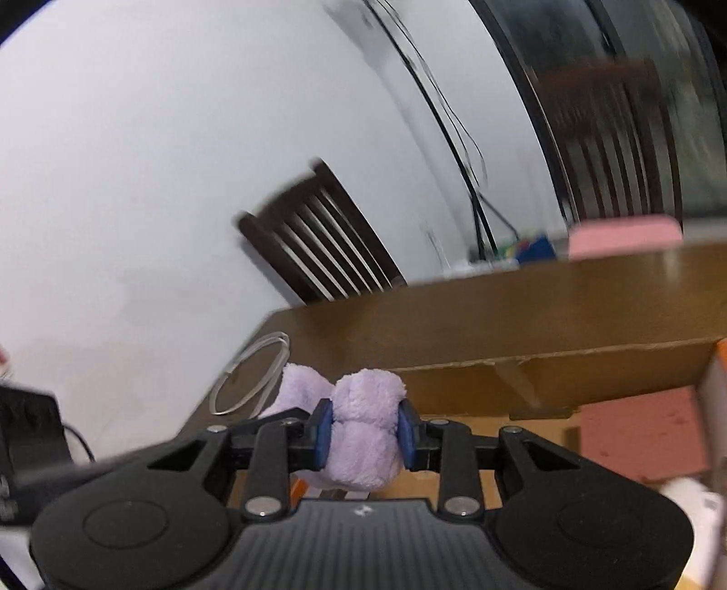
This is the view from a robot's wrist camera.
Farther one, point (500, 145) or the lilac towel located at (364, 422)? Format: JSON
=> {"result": "point (500, 145)"}
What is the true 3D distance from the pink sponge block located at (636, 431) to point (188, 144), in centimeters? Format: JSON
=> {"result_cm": 92.6}
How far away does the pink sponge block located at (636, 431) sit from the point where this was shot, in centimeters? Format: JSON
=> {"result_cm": 17.4}
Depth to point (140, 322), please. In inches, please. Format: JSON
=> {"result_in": 22.0}
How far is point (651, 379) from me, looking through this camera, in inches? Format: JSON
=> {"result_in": 7.4}
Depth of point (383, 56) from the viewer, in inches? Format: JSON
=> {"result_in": 49.5}
